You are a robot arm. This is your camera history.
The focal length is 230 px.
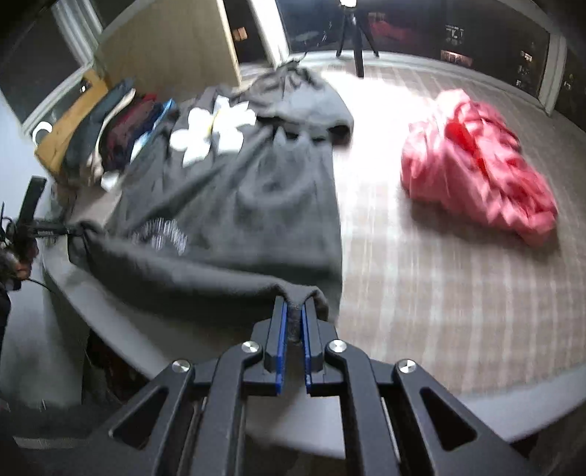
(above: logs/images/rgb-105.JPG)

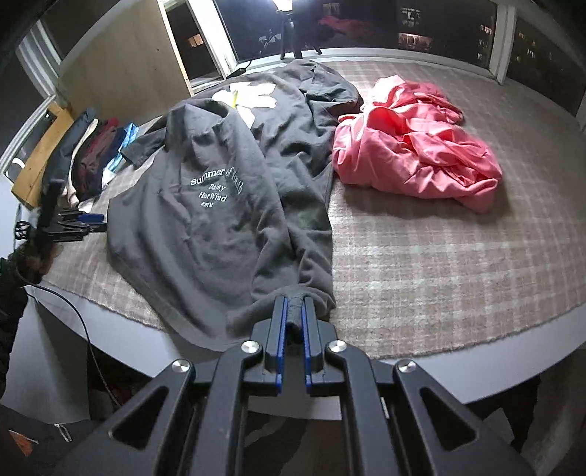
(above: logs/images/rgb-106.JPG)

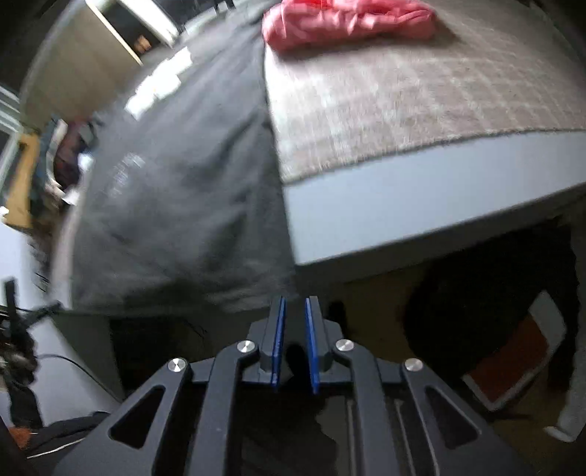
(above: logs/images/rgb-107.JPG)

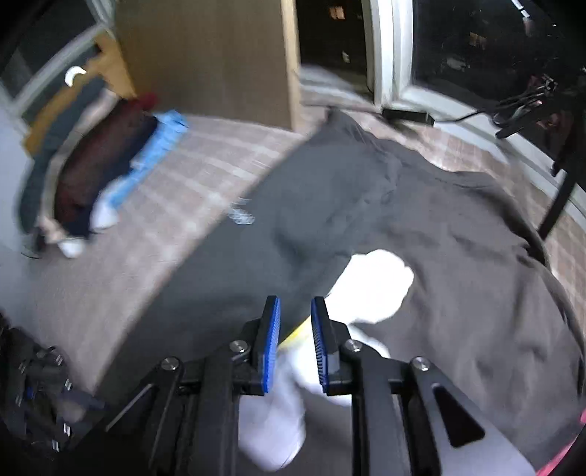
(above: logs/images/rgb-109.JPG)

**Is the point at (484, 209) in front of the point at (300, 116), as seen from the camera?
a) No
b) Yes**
b

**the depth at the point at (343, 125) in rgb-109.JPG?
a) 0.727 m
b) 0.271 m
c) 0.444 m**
b

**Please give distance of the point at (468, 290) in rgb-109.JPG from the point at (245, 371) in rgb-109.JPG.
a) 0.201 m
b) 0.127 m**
a

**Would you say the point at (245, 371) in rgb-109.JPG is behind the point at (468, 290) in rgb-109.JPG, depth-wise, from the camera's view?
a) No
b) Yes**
a

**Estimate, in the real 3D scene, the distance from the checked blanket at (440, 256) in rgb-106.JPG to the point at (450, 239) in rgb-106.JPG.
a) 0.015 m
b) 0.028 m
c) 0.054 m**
b

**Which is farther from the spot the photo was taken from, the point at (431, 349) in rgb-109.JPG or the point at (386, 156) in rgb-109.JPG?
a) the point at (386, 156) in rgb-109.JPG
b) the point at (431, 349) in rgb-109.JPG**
a

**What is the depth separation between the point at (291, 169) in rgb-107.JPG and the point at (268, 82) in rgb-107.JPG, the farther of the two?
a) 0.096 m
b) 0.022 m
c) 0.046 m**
c

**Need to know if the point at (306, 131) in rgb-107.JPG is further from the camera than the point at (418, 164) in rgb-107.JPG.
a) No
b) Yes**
b

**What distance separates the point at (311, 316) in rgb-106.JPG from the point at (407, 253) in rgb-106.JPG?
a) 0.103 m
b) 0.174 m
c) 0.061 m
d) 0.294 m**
b

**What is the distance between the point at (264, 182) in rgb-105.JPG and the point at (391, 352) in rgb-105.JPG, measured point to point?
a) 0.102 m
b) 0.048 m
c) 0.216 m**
c

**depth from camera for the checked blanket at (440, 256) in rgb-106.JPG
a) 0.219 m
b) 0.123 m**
a

